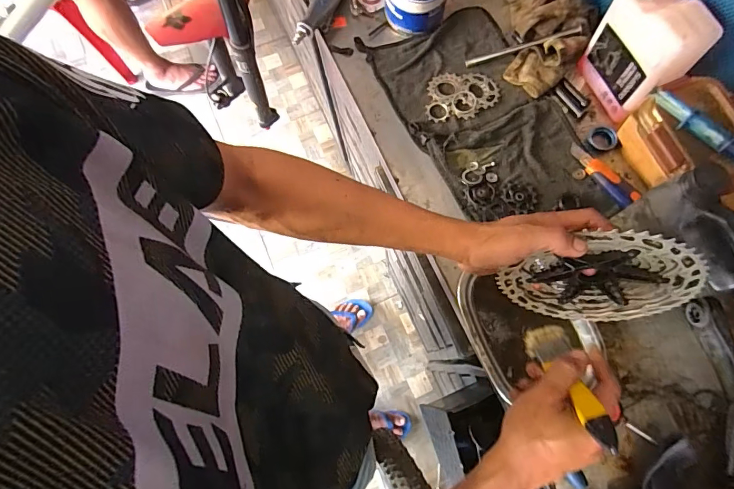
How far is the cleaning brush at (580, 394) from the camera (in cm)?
39.5
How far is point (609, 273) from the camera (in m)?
0.44
